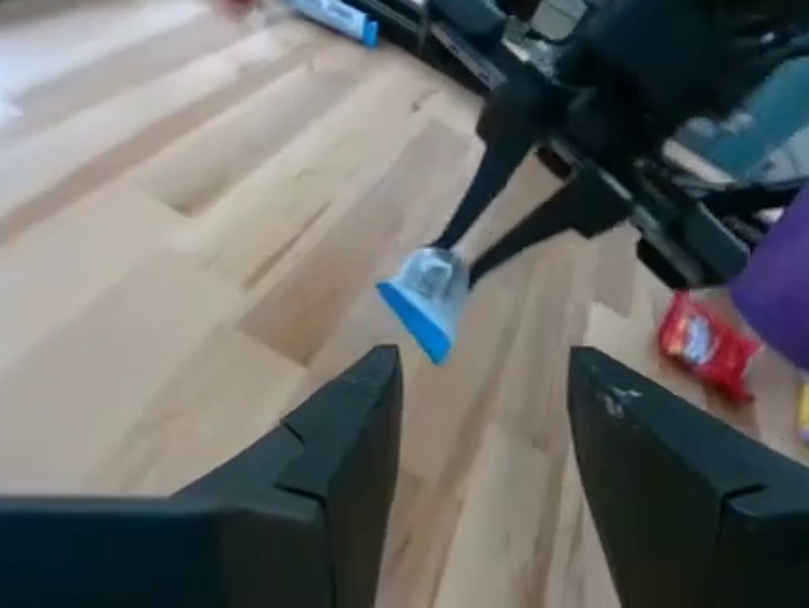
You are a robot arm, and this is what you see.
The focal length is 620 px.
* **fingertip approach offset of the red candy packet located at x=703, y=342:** 28.5 centimeters
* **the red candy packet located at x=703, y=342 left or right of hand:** right
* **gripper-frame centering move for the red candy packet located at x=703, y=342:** 17.4 centimeters to the right, 13.6 centimeters down
